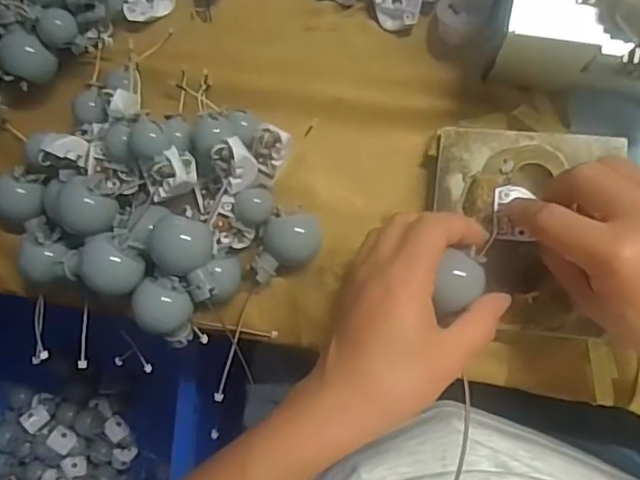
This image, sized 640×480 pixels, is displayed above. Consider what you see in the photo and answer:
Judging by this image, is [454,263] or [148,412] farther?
[148,412]

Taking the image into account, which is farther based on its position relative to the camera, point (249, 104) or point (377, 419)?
point (249, 104)

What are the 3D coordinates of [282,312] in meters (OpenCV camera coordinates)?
(-0.024, 0.047, 0.381)

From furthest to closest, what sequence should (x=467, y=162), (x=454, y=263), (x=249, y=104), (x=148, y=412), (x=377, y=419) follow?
(x=148, y=412) > (x=249, y=104) > (x=467, y=162) > (x=454, y=263) > (x=377, y=419)

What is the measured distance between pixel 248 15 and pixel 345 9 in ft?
0.221

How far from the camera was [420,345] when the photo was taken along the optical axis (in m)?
0.277

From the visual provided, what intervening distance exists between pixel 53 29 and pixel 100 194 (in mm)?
121

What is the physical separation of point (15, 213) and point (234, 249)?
15.0cm

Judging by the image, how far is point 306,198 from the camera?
0.382m

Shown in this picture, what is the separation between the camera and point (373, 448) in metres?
0.365

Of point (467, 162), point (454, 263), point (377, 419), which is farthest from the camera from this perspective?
point (467, 162)

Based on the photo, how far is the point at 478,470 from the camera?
336 millimetres

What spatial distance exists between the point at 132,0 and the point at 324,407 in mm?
312

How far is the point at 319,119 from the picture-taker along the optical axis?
386mm

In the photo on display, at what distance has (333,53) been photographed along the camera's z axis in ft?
1.296

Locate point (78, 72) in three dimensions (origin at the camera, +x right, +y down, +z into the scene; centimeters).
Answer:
(-17.3, -11.9, 41.3)

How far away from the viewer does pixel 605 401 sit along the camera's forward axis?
354 millimetres

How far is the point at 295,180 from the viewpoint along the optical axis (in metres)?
0.382

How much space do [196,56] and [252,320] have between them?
0.607 ft

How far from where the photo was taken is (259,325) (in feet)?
1.242

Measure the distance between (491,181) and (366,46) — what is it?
12.7cm

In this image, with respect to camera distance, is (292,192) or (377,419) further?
(292,192)

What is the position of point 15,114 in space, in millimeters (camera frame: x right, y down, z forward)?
(-222, -91, 418)
